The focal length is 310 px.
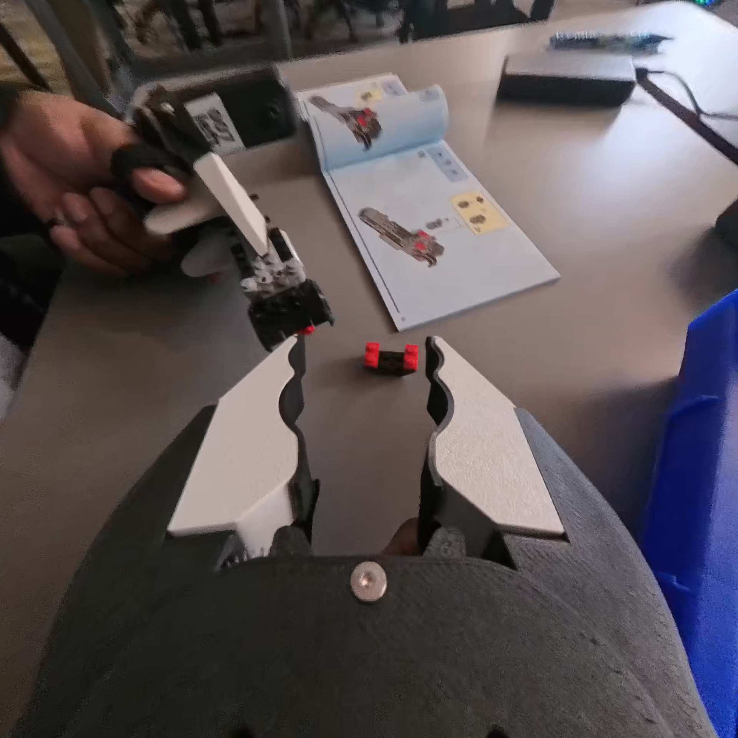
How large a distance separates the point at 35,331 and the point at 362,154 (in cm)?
33.1

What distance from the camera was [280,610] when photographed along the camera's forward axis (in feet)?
0.154

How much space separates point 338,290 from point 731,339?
0.692 ft

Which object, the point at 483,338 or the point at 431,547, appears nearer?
the point at 431,547

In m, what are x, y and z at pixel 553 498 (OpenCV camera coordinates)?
(0.041, 0.029, 0.068)

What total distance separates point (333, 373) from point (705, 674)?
0.183 meters

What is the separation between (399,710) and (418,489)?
13.0 centimetres

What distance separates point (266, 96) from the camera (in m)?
0.236

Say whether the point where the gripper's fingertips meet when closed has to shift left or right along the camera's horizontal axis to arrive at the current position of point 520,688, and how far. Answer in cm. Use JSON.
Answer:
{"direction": "right", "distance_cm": 2.1}

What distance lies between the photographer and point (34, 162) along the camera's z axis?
0.651ft

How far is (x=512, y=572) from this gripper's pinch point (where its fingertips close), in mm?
115

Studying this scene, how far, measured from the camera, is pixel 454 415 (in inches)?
3.56

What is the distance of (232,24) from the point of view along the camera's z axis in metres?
2.894

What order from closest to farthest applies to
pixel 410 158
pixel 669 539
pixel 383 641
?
pixel 383 641 → pixel 669 539 → pixel 410 158

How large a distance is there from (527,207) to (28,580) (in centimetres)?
40.2

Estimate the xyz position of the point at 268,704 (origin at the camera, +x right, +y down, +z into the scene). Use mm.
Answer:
(-13, 42, 39)

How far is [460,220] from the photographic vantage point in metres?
0.256

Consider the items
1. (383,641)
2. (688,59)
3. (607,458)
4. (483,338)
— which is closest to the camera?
(383,641)

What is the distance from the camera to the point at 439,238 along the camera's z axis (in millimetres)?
247

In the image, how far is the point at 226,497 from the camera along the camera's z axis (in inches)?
2.62

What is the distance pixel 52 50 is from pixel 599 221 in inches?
176.82

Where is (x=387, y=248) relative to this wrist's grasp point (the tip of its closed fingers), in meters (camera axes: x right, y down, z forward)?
(0.016, -0.081, 0.093)

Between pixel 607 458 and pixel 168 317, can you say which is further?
pixel 168 317

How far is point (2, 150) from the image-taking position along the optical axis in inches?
7.61

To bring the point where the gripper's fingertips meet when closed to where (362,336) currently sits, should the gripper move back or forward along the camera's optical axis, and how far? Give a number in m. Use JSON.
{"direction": "forward", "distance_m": 0.058}

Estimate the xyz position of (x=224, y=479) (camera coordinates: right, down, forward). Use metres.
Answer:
(-0.033, 0.025, 0.071)

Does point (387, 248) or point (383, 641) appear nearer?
point (383, 641)
